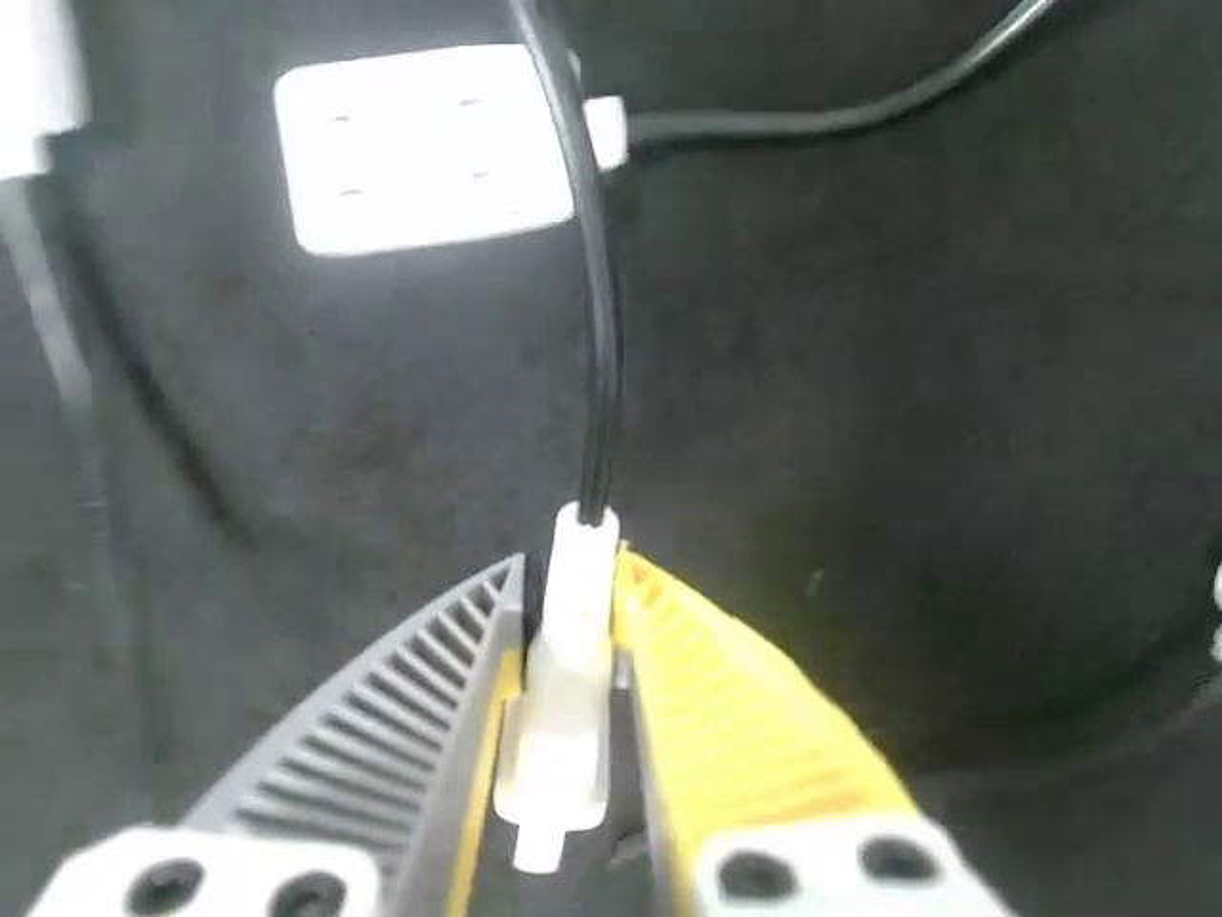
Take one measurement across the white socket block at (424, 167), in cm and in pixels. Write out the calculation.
Physical span ≈ 3.1 cm
Opposite edges: (410, 54), (435, 243)
Span in the image = sqrt((435 - 410)^2 + (243 - 54)^2) = 191 px
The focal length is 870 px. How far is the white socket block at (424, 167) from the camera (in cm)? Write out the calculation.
Depth = focal length * physical span / span in the image = 870 * 3.1 / 191 = 14.1 cm
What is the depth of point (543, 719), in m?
0.127
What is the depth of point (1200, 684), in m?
0.182
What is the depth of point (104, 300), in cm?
17.2
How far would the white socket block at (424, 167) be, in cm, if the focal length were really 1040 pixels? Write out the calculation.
Depth = focal length * physical span / span in the image = 1040 * 3.1 / 191 = 16.9 cm
